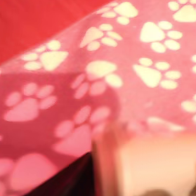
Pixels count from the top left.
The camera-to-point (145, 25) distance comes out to nine inches.
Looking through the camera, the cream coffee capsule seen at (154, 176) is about four inches away.
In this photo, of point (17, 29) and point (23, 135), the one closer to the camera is point (23, 135).
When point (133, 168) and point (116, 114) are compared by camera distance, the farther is point (116, 114).
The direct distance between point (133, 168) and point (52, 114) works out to four inches.
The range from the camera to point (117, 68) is eight inches.
